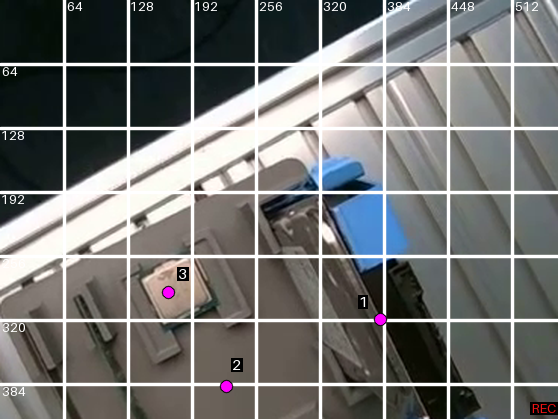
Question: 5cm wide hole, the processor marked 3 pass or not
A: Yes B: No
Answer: A

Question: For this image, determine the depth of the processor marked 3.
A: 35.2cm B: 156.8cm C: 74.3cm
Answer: A

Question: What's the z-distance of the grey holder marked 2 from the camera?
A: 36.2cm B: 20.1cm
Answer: A

